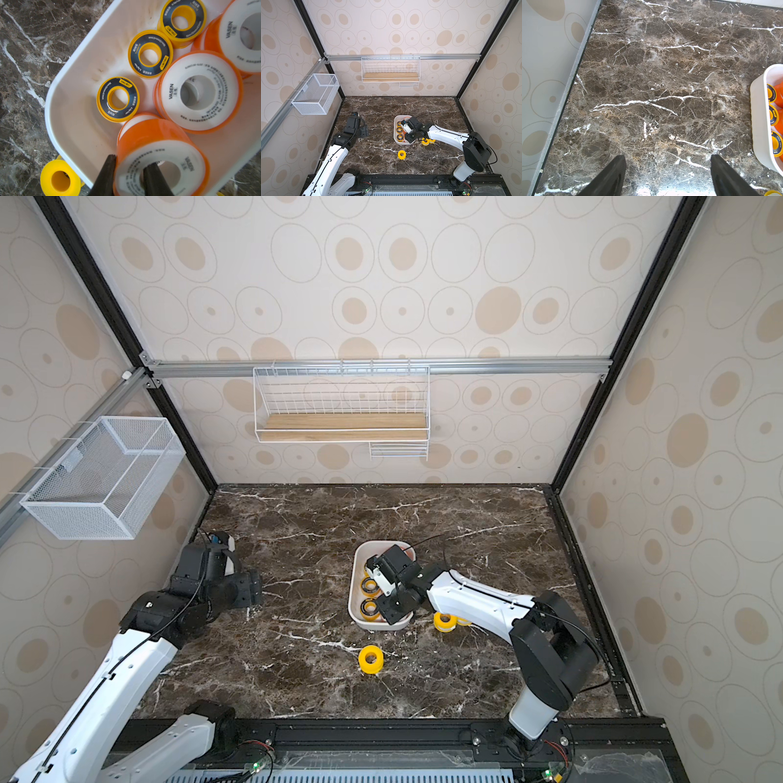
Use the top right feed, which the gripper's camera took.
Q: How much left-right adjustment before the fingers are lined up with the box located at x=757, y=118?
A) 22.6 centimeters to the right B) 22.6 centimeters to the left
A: A)
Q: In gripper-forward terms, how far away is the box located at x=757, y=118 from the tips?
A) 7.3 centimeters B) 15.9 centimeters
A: B)
